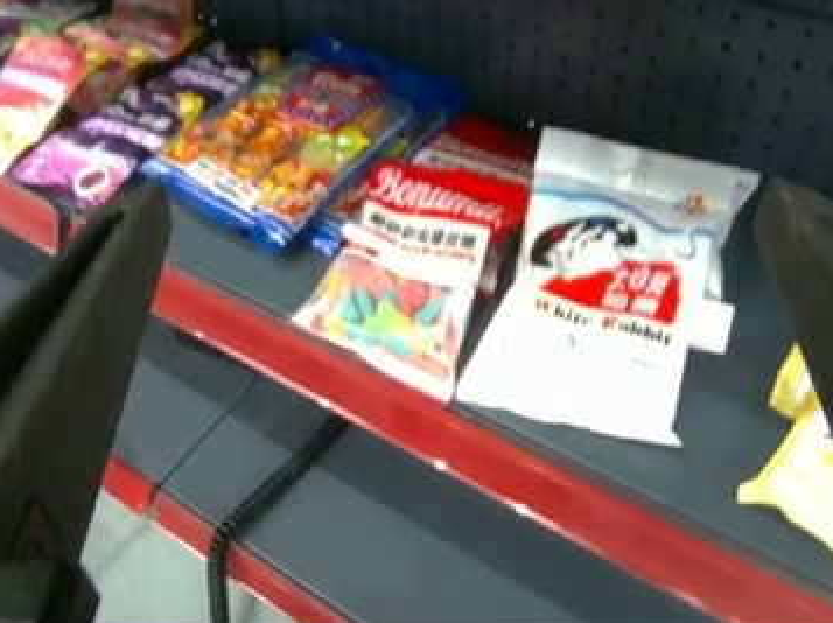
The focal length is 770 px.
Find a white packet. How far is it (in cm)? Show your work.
Pixel: (598, 325)
Edge pixels: (520, 265), (728, 317)
Apparent size = √((728 − 520)² + (317 − 265)²) = 214 px
Real size ≈ 13.7 cm
Distance = focal length × real size / apparent size = 770 × 13.7 / 214 = 49.3 cm
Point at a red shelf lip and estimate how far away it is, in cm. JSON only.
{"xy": [696, 570], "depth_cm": 43.8}
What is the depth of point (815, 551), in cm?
42.0
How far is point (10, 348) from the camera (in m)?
0.089
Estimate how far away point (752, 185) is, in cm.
57.9
